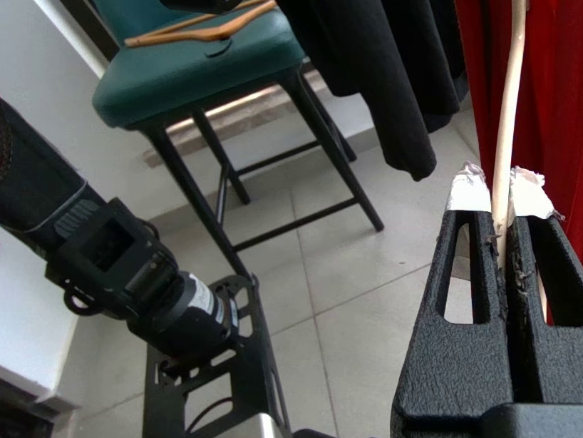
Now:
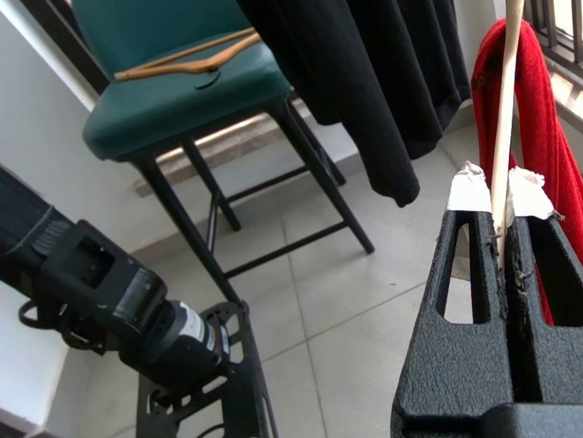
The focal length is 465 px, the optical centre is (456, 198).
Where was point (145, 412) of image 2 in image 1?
[154, 382]
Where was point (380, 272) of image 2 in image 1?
[389, 250]
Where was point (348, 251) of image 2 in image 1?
[357, 228]
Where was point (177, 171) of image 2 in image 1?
[187, 142]
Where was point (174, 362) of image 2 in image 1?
[183, 334]
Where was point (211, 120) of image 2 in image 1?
[222, 89]
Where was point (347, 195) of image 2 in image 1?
[358, 171]
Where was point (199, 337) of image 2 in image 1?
[208, 309]
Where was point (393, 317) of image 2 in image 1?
[401, 296]
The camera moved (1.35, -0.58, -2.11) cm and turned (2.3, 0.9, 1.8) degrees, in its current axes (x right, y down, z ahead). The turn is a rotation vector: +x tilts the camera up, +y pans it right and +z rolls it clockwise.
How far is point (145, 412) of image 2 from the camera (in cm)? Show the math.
Match in image 1: (154, 382)
Lens distortion: small
With the camera's turn undone = (154, 382) rotated by (-2.3, -0.9, -1.8) degrees = (145, 416)
Disparity in y = 416 - 412 = 4 px, too small to triangulate
Depth by eye ~ 56.9 cm
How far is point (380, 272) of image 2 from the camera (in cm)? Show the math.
Match in image 1: (389, 250)
Lens distortion: small
With the camera's turn undone = (389, 250) rotated by (-2.3, -0.9, -1.8) degrees = (383, 271)
Disparity in x = 383 - 380 = 3 px, too small to triangulate
Depth by eye ~ 131.5 cm
